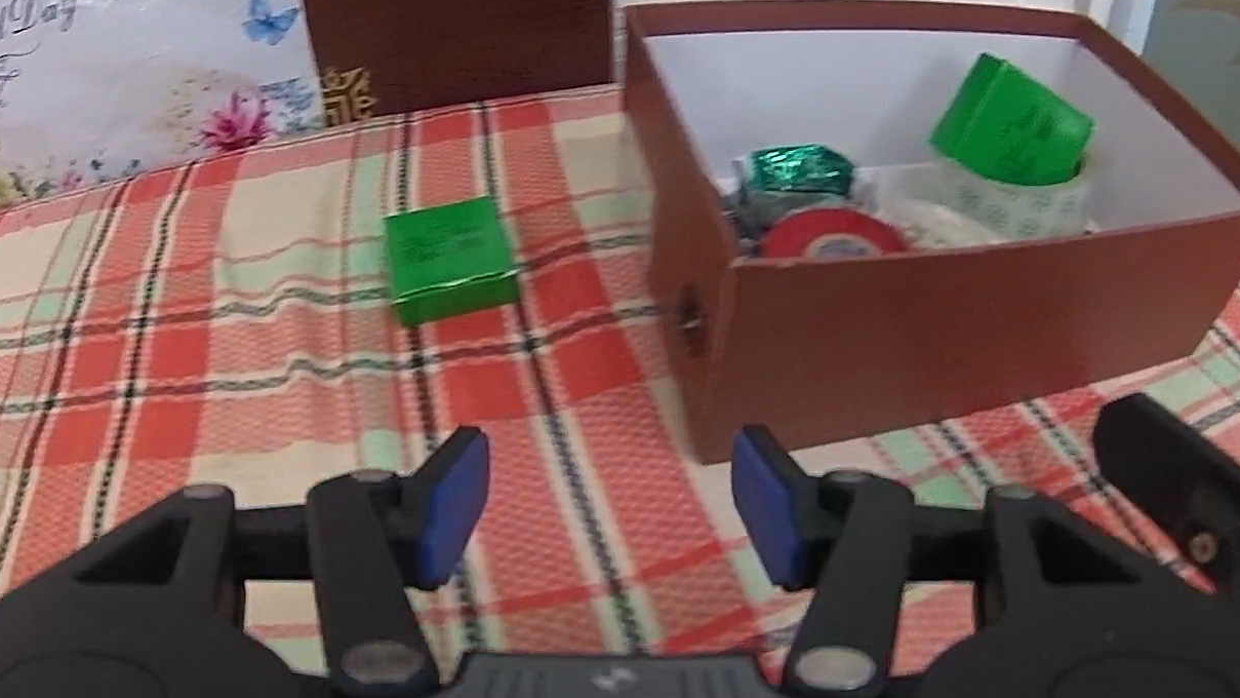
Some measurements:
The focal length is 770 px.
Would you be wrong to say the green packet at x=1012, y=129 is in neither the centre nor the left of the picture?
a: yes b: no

b

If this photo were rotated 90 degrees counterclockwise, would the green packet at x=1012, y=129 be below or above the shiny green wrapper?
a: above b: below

a

